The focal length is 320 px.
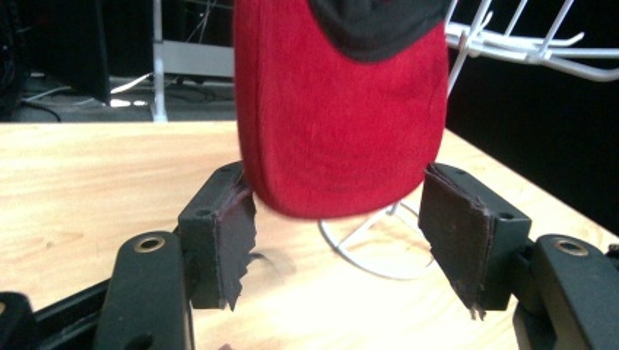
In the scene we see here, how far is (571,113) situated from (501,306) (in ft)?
4.393

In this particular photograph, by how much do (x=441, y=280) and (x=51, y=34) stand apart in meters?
1.729

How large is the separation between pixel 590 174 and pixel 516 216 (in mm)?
1321

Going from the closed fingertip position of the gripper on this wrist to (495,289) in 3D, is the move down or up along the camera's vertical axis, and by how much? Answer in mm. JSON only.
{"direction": "down", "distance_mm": 21}

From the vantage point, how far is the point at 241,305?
235 millimetres

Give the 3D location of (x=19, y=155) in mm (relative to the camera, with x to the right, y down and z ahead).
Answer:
(-285, -20, 309)

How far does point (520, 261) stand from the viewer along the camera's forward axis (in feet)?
0.236

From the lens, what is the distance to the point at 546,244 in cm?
6.7

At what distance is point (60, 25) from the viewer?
4.166ft

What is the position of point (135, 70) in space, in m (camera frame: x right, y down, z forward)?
(-0.951, -0.571, 1.714)

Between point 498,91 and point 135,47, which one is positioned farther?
point 135,47

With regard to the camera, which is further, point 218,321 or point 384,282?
point 384,282

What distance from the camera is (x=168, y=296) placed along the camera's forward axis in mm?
54

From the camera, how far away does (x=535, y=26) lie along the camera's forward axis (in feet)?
3.747

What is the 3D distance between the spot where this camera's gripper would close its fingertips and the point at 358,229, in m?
0.229

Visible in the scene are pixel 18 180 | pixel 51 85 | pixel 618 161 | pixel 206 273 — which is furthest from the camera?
pixel 51 85

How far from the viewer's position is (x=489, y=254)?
0.244ft

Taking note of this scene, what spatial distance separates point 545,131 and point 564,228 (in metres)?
0.899

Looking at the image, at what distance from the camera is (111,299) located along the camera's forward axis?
5.4cm

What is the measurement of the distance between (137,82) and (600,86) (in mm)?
1925

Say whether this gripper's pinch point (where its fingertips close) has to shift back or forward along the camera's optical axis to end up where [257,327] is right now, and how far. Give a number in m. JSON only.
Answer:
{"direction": "forward", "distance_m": 0.110}

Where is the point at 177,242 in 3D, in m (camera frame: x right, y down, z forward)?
(-0.028, 0.015, 0.068)

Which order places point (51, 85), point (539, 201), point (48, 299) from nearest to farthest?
point (48, 299) → point (539, 201) → point (51, 85)

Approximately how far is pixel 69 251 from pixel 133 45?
1750mm

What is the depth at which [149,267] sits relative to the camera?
0.201 feet

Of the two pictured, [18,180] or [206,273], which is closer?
[206,273]

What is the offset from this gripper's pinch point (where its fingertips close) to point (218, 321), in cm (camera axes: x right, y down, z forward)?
(-7.4, 9.5, 10.7)
